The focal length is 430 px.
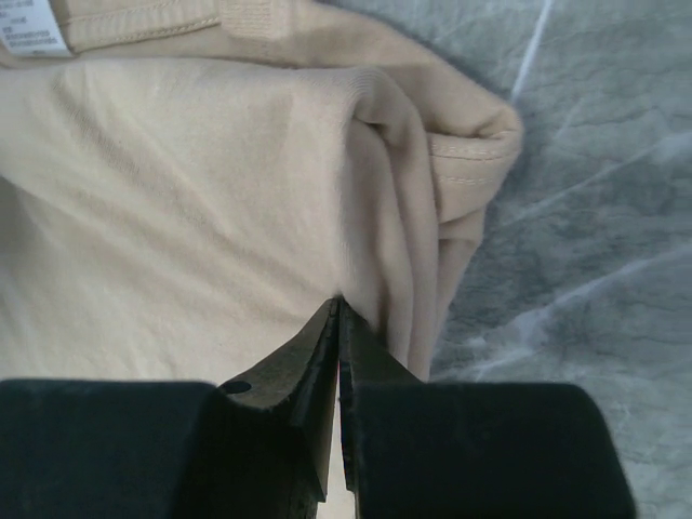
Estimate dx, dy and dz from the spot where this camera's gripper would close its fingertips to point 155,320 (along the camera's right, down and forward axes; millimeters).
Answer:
(-78, 8, 28)

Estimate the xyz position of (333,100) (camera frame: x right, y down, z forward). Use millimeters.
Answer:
(-5, -38, 102)

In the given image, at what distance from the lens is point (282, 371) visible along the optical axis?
0.085 m

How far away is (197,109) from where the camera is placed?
12.0 cm

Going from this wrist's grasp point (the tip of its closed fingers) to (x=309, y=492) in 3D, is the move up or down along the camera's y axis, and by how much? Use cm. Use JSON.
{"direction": "down", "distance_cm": 2.3}

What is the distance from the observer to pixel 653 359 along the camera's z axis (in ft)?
0.426

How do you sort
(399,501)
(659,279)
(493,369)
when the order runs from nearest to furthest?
1. (399,501)
2. (659,279)
3. (493,369)

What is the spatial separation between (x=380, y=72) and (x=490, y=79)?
0.033 meters

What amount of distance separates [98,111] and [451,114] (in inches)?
4.36

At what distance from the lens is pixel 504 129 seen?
0.358 ft

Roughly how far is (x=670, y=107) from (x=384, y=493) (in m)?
0.120

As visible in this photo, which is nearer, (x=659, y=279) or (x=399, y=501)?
(x=399, y=501)

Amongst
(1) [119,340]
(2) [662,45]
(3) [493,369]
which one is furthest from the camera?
(1) [119,340]

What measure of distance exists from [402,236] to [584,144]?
2.16 inches

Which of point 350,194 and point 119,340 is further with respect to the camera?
point 119,340

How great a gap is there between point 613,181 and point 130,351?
19.5 cm

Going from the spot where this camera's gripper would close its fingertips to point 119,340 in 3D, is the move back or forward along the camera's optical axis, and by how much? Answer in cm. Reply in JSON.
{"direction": "forward", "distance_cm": 3.8}

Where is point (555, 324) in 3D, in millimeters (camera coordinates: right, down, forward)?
(65, 22, 137)

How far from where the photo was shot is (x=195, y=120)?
0.400 ft

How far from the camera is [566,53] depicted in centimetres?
10.8

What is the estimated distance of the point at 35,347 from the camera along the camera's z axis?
7.98 inches

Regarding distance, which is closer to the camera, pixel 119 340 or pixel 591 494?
pixel 591 494

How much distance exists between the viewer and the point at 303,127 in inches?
4.30

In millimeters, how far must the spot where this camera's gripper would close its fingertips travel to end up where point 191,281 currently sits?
59

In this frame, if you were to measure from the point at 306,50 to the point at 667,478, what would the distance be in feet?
0.600

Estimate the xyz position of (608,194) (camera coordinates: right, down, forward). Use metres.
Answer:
(0.070, -0.017, 0.117)

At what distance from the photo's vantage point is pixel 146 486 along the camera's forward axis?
0.097 feet
